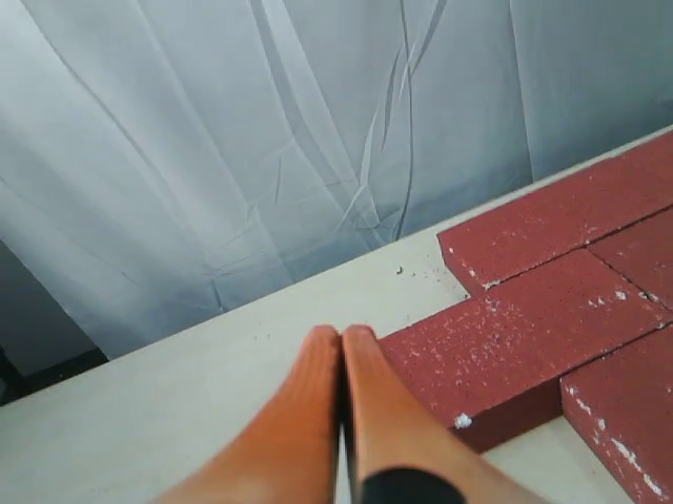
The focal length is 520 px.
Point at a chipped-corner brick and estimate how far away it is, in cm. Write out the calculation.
Pixel: (494, 357)
Edges: (503, 282), (560, 401)
Span in pixels = sqrt((560 - 503)^2 + (401 - 282)^2) = 132 px
Real span ≈ 12.5 cm
Distance = focal length * real span / span in pixels = 520 * 12.5 / 132 = 49.2 cm
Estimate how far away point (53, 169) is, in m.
0.65
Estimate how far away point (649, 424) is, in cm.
37.0
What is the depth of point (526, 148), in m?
0.78
